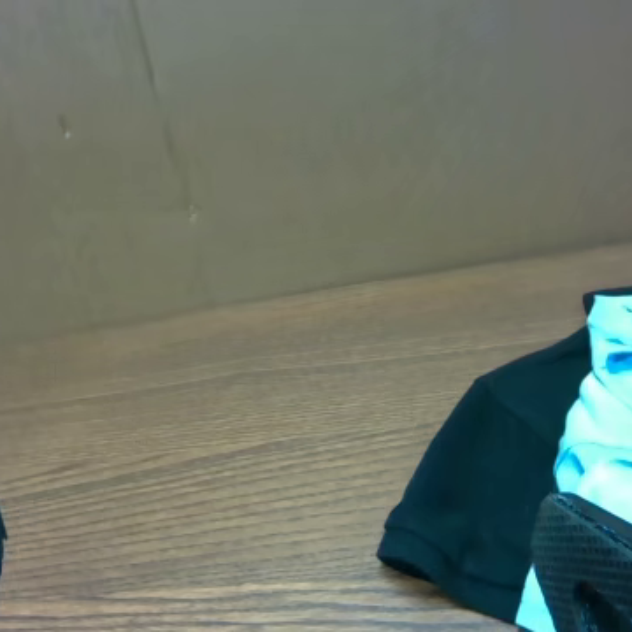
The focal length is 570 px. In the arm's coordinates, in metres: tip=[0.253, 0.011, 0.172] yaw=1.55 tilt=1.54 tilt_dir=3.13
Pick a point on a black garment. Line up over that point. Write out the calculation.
Black garment: at (466, 515)
Spot straight below the gripper: below the image
Gap right in the image: about 0.074 m
Gap up in the image: about 0.163 m
Image right, in the arm's axes = (cos(yaw), sin(yaw)) = (cos(1.55), sin(1.55)) = (0.021, 1.000)
Image up, in the arm's axes = (-sin(yaw), cos(yaw)) = (-1.000, 0.021)
Move = gap right * image right + gap up * image up = 0.074 * (0.021, 1.000) + 0.163 * (-1.000, 0.021) = (-0.161, 0.077) m
New position = tip + move = (0.253, 0.011) + (-0.161, 0.077) = (0.092, 0.088) m
Distance to move = sqrt((-0.161)^2 + 0.077^2) = 0.178 m
Lined up before moving (within 0.02 m)? 0.178 >= 0.02, so no
